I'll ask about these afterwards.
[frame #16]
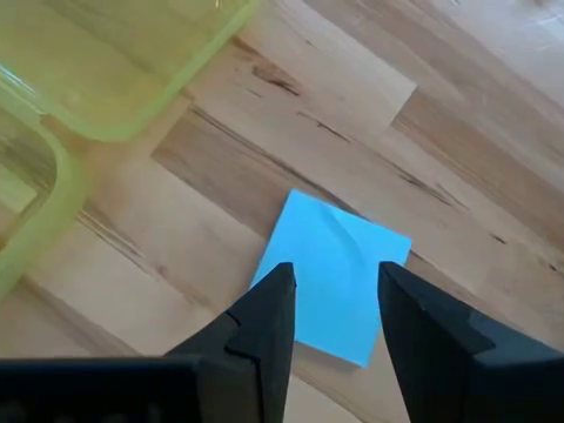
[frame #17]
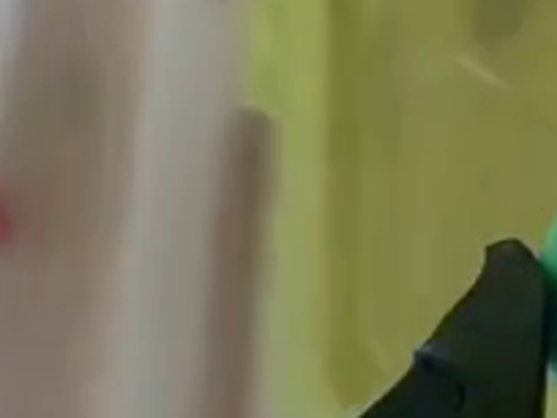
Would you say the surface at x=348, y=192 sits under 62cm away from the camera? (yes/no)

Yes

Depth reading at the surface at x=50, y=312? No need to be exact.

28cm

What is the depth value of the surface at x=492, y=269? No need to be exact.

10cm

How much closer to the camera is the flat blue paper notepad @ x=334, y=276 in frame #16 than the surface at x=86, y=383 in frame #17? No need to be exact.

6cm

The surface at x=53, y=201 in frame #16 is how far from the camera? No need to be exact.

21cm

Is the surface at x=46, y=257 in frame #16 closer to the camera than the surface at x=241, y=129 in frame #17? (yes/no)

Yes

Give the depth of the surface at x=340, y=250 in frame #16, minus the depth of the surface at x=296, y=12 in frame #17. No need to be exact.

-5cm

